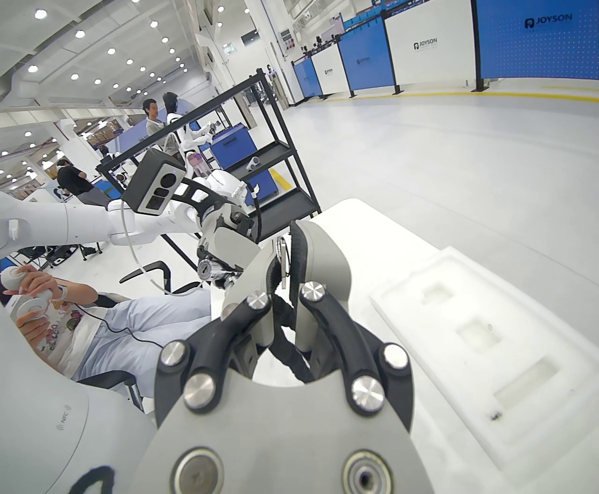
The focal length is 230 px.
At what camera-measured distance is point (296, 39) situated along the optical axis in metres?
5.237

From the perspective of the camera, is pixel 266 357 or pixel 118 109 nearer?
pixel 266 357

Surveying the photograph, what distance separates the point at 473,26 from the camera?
2.186m

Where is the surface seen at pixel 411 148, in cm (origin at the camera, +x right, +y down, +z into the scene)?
(115.6, -83.6, 209.7)

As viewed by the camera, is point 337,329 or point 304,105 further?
point 304,105

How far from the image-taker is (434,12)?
8.007 ft

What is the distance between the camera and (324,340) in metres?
0.080

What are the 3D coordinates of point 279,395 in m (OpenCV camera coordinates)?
(-0.003, 0.043, 0.057)

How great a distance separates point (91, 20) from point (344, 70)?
4.830m

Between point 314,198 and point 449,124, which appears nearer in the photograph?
point 314,198

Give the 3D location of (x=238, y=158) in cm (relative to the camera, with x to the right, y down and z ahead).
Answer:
(-50.4, -72.0, 211.4)

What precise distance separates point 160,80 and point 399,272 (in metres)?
7.463

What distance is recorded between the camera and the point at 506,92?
2.161 m

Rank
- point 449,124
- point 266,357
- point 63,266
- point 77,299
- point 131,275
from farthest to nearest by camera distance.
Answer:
point 63,266 → point 449,124 → point 131,275 → point 77,299 → point 266,357

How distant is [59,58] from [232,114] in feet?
11.671

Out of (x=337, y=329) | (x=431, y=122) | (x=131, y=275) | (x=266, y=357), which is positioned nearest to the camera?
(x=337, y=329)

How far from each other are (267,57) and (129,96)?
3713 mm

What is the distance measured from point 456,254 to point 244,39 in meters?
7.195

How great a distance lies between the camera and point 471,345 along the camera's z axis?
328mm

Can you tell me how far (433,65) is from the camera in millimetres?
2852

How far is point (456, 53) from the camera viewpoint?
99.16 inches

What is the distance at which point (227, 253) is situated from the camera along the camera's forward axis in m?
0.224

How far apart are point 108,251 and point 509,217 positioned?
4.603 m
